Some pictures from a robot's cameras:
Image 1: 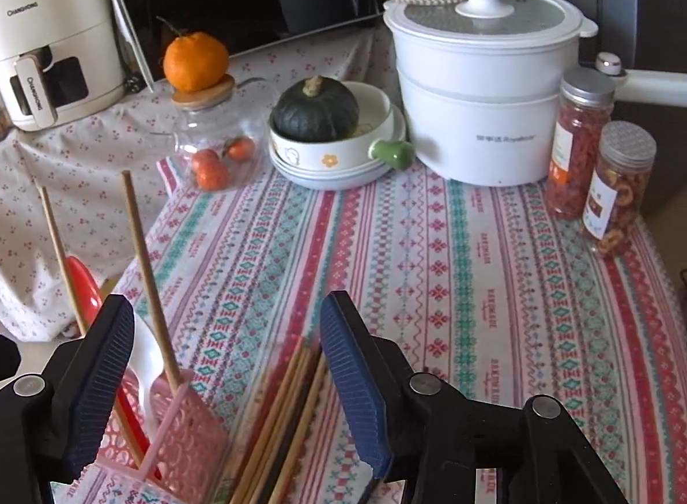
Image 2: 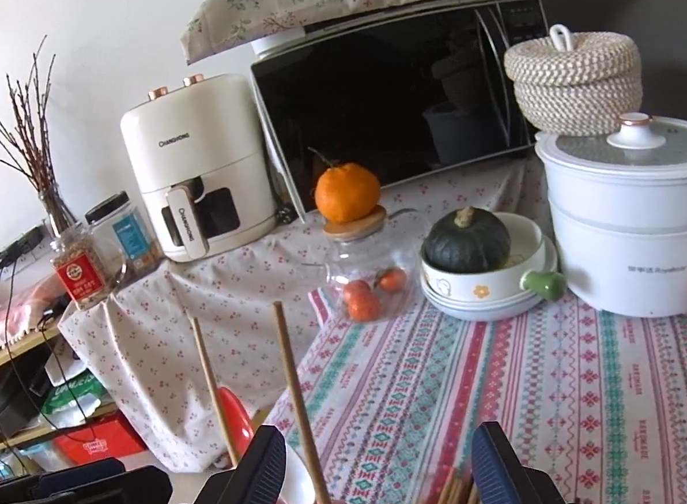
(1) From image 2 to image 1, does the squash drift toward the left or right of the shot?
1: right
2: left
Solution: 2
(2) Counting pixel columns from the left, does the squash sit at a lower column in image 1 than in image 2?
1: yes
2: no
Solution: 1
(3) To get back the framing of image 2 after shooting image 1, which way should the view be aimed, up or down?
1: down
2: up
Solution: 2
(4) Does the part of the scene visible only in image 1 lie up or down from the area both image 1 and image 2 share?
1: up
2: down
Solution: 2
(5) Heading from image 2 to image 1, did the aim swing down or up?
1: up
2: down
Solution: 2
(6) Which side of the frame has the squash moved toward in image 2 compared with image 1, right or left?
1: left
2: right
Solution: 2
